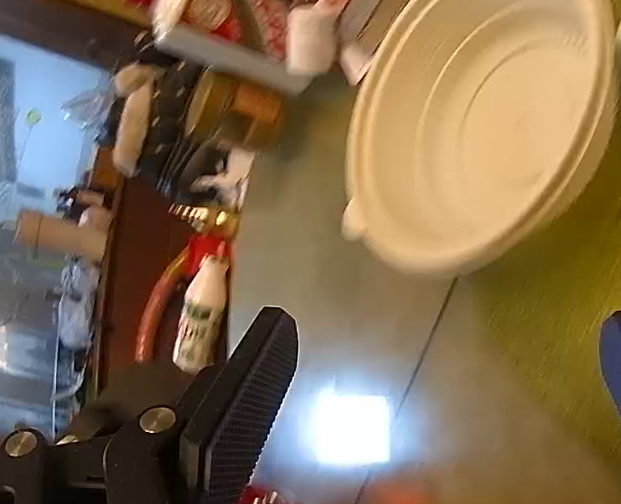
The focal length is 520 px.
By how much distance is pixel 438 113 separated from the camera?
254 mm

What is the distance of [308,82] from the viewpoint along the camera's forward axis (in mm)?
447

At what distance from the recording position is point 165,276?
1.280 metres

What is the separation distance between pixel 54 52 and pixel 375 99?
168.6 cm

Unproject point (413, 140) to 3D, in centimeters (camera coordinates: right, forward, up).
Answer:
(5.2, 25.4, 5.7)

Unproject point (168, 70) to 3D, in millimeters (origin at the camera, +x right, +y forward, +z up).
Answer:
(-197, 638, 228)

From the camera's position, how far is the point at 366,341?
34.6cm

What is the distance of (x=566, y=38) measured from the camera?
0.194m

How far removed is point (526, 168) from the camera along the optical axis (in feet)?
0.694

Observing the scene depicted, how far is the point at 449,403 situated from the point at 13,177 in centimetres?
145.0

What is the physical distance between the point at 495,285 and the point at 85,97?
1.432 m

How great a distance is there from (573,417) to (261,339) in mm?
144

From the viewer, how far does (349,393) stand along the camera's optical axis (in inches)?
13.92

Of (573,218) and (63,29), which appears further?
(63,29)

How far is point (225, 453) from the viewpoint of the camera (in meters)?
0.083

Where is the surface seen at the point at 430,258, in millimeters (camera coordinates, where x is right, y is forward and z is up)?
(44, 188, -3)

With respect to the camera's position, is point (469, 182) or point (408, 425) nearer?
point (469, 182)

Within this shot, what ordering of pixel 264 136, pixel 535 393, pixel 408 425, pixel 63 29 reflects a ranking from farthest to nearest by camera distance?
pixel 63 29
pixel 264 136
pixel 408 425
pixel 535 393

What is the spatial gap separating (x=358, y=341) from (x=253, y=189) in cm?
26.5

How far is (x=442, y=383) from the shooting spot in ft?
0.907

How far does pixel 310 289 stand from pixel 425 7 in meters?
0.251

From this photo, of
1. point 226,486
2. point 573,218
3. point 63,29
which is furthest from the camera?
point 63,29

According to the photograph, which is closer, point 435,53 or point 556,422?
point 556,422
